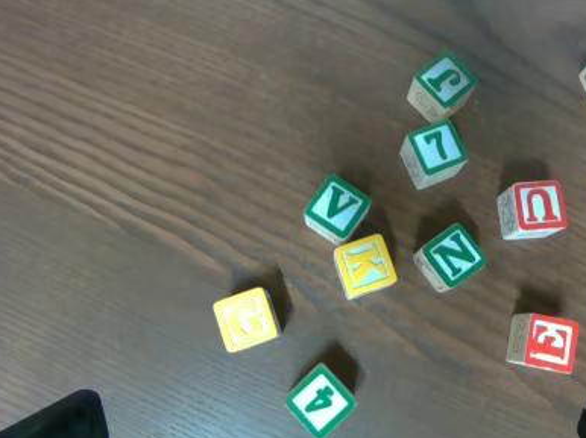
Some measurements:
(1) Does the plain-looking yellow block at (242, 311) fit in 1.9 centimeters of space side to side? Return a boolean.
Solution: False
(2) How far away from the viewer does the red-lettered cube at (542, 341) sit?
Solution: About 28.3 centimeters
